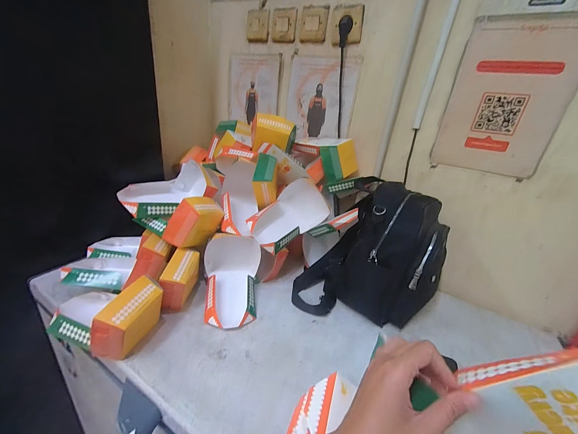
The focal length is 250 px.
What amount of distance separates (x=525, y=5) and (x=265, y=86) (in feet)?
2.026

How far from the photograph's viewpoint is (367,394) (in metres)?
0.208

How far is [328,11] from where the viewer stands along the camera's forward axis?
0.647 m

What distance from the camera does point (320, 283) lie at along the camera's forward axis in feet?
2.200

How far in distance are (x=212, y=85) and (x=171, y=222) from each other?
613mm

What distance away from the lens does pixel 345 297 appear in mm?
578

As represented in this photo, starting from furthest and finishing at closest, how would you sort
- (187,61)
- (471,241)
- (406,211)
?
(187,61) > (471,241) > (406,211)

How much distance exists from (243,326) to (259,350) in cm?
5.9

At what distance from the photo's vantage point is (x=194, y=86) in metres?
0.847

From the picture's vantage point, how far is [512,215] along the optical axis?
0.602 metres

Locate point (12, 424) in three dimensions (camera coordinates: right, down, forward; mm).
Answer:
(-758, 567, 691)

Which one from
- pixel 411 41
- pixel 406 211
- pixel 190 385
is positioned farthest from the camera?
pixel 411 41

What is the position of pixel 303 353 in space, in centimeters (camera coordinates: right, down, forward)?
(2.7, 26.2, 48.5)

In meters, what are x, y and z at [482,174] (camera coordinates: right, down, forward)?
(0.468, -0.102, 0.609)

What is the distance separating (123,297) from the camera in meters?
0.413

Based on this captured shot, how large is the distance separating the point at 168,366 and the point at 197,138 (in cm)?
74.9

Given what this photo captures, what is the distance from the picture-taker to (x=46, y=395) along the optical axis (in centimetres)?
75.1

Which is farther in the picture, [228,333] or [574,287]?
[574,287]

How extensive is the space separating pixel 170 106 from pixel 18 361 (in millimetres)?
798

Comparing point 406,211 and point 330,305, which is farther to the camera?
point 330,305

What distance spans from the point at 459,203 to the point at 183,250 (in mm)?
688

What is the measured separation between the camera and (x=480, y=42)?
531 millimetres

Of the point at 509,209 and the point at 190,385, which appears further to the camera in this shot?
the point at 509,209
